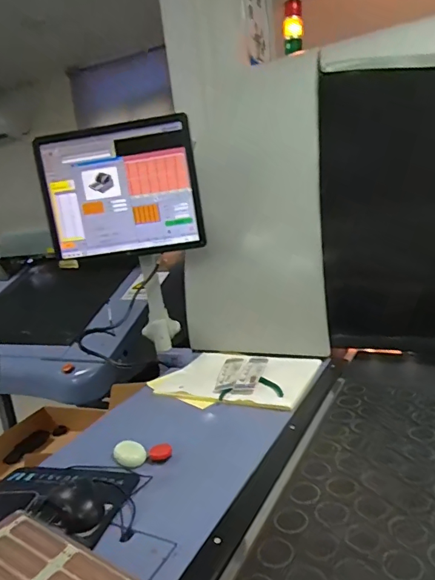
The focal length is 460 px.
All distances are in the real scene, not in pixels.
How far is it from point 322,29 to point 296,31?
21.0 centimetres

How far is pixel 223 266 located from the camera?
1282mm

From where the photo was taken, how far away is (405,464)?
66.1cm

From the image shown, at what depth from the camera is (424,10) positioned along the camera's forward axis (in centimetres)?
148.1

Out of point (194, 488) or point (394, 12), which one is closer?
point (194, 488)

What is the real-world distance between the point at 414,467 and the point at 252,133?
1017mm

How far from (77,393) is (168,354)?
719 mm

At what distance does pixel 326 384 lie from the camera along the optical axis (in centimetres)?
95.2

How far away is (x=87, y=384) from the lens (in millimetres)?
1757

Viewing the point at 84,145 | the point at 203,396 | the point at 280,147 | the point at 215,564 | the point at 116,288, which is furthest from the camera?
the point at 116,288

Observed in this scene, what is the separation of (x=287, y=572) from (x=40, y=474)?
1.452 ft

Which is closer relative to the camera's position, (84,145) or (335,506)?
(335,506)

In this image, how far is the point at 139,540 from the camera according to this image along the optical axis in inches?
22.73

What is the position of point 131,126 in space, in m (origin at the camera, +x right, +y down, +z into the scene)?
(-0.214, -0.404, 1.130)

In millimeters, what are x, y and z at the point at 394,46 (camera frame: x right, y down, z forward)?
(519, -715, 1342)

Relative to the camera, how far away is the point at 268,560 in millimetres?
519

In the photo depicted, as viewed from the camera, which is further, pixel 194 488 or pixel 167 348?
pixel 167 348

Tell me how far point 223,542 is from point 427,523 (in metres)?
0.246

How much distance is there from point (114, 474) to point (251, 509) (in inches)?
9.34

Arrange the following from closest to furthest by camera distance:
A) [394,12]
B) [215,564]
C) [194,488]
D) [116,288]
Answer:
[215,564] < [194,488] < [394,12] < [116,288]

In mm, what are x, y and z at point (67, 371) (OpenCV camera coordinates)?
(-564, 306, 1716)

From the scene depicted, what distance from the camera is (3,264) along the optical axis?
242.9 centimetres

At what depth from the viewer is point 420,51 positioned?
1.341 metres
